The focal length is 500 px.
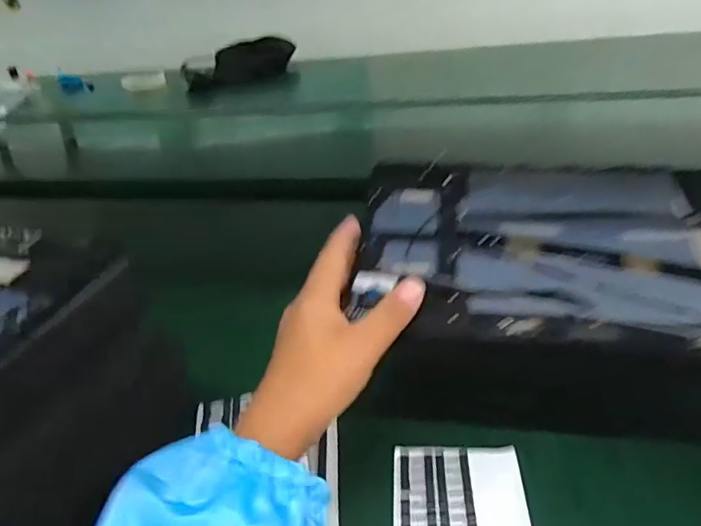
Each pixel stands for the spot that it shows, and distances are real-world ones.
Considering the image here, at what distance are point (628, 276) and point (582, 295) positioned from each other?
3.0 cm

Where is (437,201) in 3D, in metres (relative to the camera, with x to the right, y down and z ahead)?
(0.057, -0.041, 0.327)

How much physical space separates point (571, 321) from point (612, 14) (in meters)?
1.505

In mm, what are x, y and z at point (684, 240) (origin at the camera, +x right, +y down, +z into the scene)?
(194, -13, 288)

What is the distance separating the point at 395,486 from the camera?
0.290m

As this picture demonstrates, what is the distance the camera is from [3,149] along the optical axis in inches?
55.38

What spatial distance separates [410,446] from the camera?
0.309 meters

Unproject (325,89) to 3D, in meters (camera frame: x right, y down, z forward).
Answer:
(-0.067, -0.463, 1.327)

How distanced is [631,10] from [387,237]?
4.824 ft

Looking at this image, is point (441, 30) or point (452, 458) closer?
point (452, 458)

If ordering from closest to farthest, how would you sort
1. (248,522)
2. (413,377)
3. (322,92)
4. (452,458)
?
(248,522) < (452,458) < (413,377) < (322,92)

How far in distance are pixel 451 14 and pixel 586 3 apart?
40.3 centimetres

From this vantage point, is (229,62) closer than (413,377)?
No

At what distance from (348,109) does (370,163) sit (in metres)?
0.217

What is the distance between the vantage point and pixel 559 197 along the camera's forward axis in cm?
34.2

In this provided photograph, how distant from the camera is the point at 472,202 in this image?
32.7 centimetres

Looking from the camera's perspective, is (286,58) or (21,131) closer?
(286,58)

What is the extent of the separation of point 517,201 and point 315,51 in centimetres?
150.0

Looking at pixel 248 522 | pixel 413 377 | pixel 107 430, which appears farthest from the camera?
pixel 413 377

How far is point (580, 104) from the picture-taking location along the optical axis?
85.1 cm

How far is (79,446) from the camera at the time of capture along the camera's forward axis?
0.240m

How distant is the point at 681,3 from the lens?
4.193ft

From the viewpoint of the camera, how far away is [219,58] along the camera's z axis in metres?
1.112
